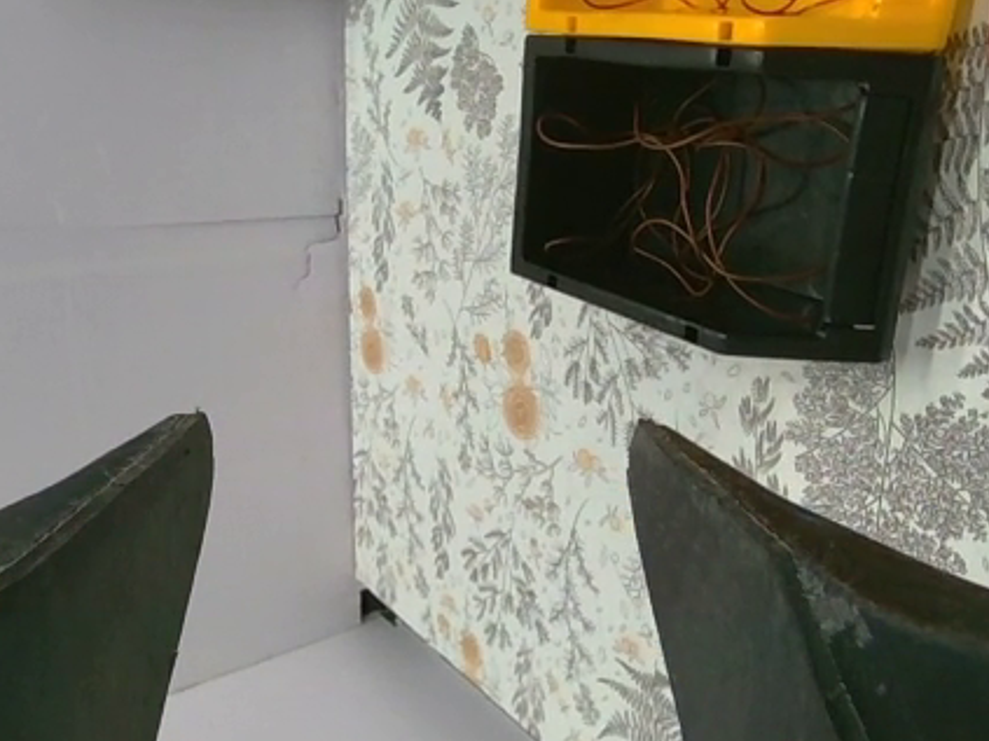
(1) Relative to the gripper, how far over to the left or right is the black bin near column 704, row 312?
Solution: Right: 11.9 centimeters.
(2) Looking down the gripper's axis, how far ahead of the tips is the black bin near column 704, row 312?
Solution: 17.6 centimeters.
